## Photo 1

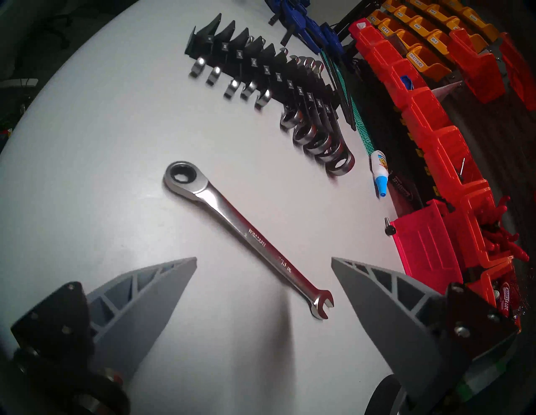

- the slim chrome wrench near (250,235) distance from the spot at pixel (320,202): 0.110 m
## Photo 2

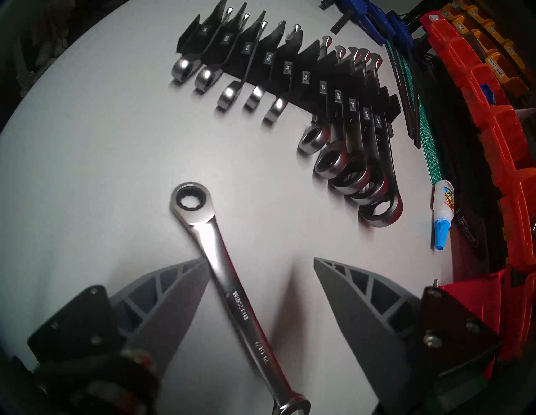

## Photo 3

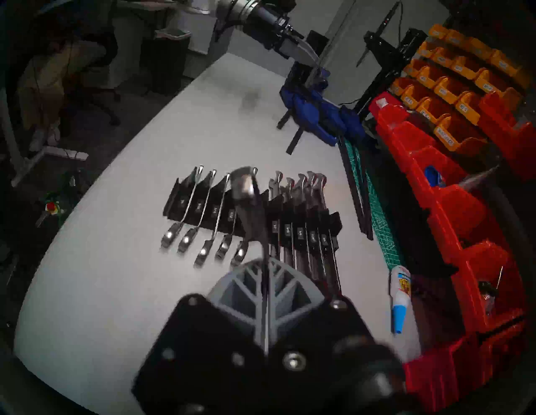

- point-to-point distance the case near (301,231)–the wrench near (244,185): 0.188 m
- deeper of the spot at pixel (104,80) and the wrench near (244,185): the spot at pixel (104,80)
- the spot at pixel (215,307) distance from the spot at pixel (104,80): 2.358 m
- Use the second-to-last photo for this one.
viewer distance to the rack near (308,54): 0.171 m
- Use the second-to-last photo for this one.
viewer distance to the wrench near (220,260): 0.113 m
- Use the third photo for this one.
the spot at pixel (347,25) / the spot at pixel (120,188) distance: 2.270 m
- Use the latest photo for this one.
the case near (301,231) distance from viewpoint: 0.259 m
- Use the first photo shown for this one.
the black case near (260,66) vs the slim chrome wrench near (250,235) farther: the black case
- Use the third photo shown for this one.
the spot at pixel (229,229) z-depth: 0.237 m
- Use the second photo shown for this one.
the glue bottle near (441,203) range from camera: 0.231 m
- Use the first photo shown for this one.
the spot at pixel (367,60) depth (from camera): 0.451 m
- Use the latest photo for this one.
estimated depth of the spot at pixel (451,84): 0.405 m
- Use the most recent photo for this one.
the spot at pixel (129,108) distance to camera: 1.614 m
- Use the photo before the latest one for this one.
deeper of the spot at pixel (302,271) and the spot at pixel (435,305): the spot at pixel (302,271)
